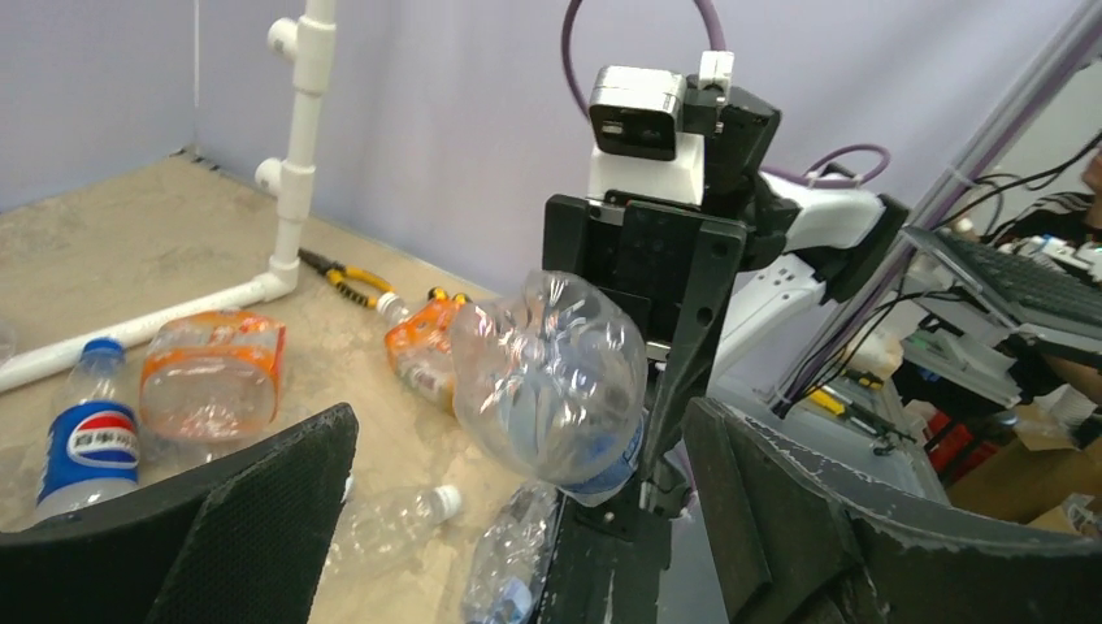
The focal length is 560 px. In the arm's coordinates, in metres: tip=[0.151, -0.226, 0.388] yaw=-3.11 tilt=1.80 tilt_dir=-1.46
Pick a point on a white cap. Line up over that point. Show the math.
White cap: at (448, 494)
Spot straight below the gripper: below the picture
Offset right in the picture ≈ 0.024 m
Offset up in the picture ≈ 0.231 m
Picture right, in the arm's axes = (cos(yaw), sin(yaw)) = (cos(-3.11), sin(-3.11)) = (-1.000, -0.032)
Picture up, in the arm's axes = (-sin(yaw), cos(yaw)) = (0.032, -1.000)
Move = offset right × picture right + offset up × picture up = 0.024 × (-1.000, -0.032) + 0.231 × (0.032, -1.000) = (-0.017, -0.232) m
New position = tip + move = (0.151, -0.226) + (-0.017, -0.232) = (0.134, -0.458) m
Distance to move = √((-0.017)² + (-0.232)²) = 0.233 m
Lined up already (within 0.02 m)? 0.233 ≥ 0.02, so no
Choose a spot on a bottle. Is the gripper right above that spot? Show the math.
Bottle: at (90, 475)
Spot straight below the gripper: below the picture
Offset right in the picture ≈ -0.234 m
Offset up in the picture ≈ 0.157 m
Picture right, in the arm's axes = (cos(yaw), sin(yaw)) = (cos(-3.11), sin(-3.11)) = (-1.000, -0.032)
Picture up, in the arm's axes = (-sin(yaw), cos(yaw)) = (0.032, -1.000)
Move = offset right × picture right + offset up × picture up = -0.234 × (-1.000, -0.032) + 0.157 × (0.032, -1.000) = (0.239, -0.150) m
New position = tip + move = (0.151, -0.226) + (0.239, -0.150) = (0.390, -0.376) m
Distance to move = √(0.239² + (-0.150)²) = 0.282 m
Lined up (within 0.02 m)? 0.282 ≥ 0.02, so no
